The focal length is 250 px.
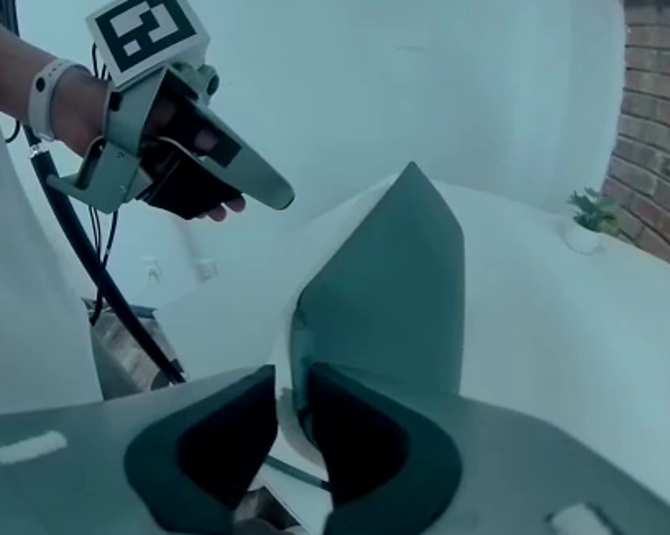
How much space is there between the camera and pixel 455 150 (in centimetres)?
63.8

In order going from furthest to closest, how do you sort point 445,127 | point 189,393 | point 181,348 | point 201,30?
point 445,127
point 181,348
point 201,30
point 189,393

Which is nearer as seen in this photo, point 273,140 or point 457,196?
point 457,196

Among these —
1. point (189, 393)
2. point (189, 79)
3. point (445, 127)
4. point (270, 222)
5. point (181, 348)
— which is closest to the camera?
point (189, 393)

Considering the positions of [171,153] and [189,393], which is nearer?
[189,393]

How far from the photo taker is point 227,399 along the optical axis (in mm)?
72

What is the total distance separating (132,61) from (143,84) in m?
0.016

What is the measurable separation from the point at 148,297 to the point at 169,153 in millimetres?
1257

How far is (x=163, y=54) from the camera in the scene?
0.089m

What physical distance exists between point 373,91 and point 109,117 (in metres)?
0.632

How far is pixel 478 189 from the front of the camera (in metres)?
0.705

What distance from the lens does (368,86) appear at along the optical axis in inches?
21.40

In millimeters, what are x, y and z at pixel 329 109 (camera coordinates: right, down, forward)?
(-5, -417, 579)

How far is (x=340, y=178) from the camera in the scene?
694 millimetres

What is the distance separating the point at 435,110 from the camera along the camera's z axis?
0.576m

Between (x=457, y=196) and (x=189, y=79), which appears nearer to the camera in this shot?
(x=189, y=79)

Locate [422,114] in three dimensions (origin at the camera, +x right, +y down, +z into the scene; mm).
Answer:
(247, -401, 583)

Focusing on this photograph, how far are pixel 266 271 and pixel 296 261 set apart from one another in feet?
0.143

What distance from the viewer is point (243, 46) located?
0.468 metres

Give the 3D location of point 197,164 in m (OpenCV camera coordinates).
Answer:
(-0.109, -0.082, 0.169)

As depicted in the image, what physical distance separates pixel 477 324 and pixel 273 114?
26.00 inches

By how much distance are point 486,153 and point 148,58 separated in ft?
2.655

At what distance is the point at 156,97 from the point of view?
4.19 inches
